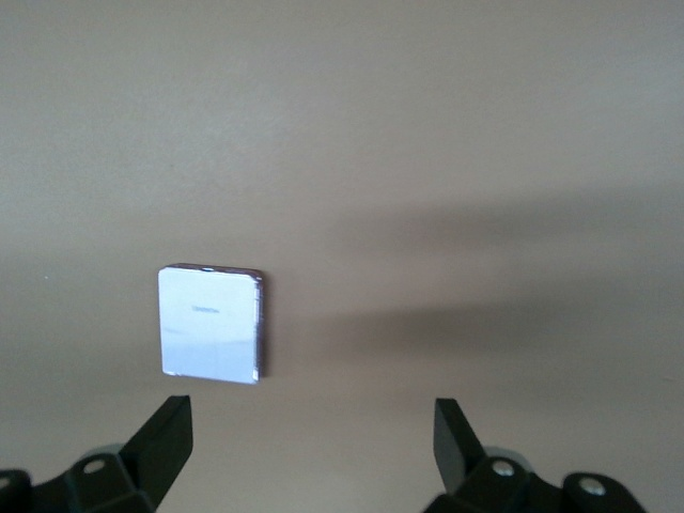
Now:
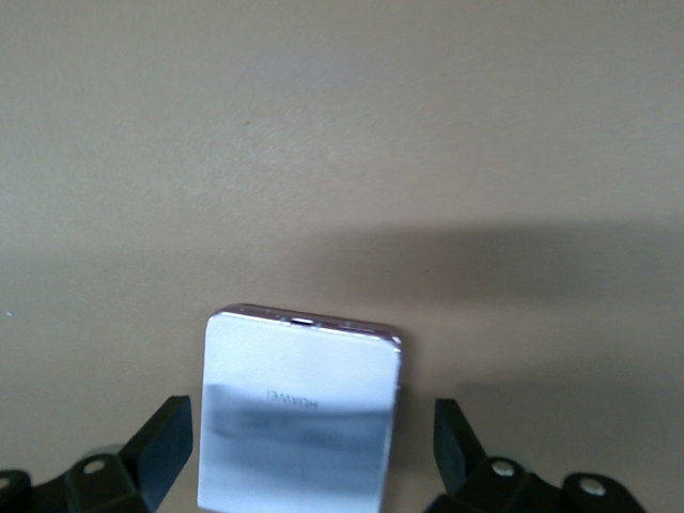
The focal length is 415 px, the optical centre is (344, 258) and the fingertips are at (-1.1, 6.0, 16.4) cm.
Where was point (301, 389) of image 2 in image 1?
[210, 304]
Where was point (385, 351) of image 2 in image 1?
[249, 282]
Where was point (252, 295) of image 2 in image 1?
[184, 257]
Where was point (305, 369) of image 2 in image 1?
[211, 294]
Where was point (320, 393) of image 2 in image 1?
[219, 306]
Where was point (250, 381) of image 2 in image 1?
[184, 302]
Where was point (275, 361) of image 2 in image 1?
[195, 291]
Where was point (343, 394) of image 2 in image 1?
[231, 306]
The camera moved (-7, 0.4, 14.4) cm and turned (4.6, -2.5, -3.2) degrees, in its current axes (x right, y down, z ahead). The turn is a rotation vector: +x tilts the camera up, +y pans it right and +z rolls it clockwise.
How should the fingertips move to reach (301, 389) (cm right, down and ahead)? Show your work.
Match in image 1: (210, 304)
Lens distortion: small
Corrected for the turn = (210, 304) rotated by (-4.6, 2.5, 3.2) degrees = (225, 330)
Shift in x = 225 - 301 = -76 px
Pixels from centre = 225 - 344 = -119 px
Depth = (focal length × move right - pixels from centre × move ahead) / shift = (415 × (-7) - (-119) × 14.4) / (-76) = (-2905 - (-1713.6)) / (-76) = -1191.4 / (-76) = 15.7 cm
Right of the camera = (x - centre x) × depth / focal length = (301 - 344) × 15.7 / 415 = -1.6 cm
Down from the camera = (y - centre y) × depth / focal length = (389 - 258) × 15.7 / 415 = 5.0 cm
From the fingertips = (right, down, depth) - fingertips = (-1.6, 5.0, 15.7) - (-1.1, 6.0, 16.4) = (-0.5, -1.0, -0.7) cm
Between the fingers? maybe
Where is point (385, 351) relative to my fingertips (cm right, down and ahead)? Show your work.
Match in image 1: (249, 282)
Lens distortion: small
Corrected for the turn = (249, 282) rotated by (-4.6, 2.5, 3.2) degrees = (265, 310)
Shift in x = 265 - 385 = -120 px
Pixels from centre = 265 - 344 = -79 px
Depth = (focal length × move right - pixels from centre × move ahead) / shift = (415 × (-7) - (-79) × 14.4) / (-120) = (-2905 - (-1137.6)) / (-120) = -1767.4 / (-120) = 14.7 cm
Right of the camera = (x - centre x) × depth / focal length = (385 - 344) × 14.7 / 415 = 1.5 cm
Down from the camera = (y - centre y) × depth / focal length = (351 - 258) × 14.7 / 415 = 3.3 cm
From the fingertips = (right, down, depth) - fingertips = (1.5, 3.3, 14.7) - (-1.1, 6.0, 16.4) = (2.6, -2.7, -1.7) cm
Between the fingers? no
